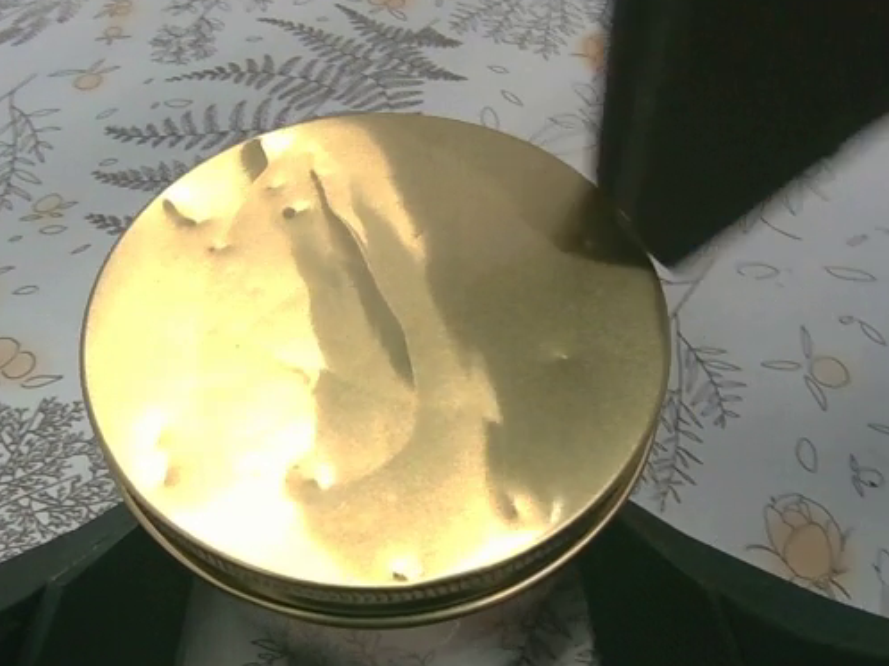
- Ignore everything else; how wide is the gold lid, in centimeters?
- 7.6cm
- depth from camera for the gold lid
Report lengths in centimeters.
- 9.4cm
